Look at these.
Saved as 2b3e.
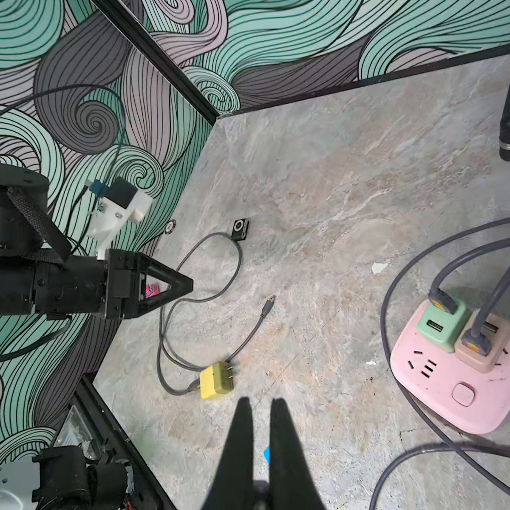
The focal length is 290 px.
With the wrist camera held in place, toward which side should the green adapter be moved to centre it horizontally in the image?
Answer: left
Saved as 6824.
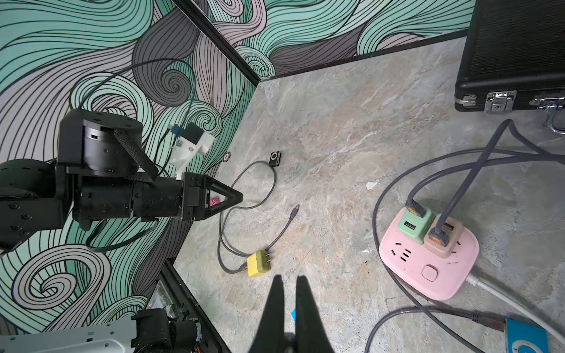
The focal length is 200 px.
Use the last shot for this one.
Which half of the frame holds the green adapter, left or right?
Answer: right
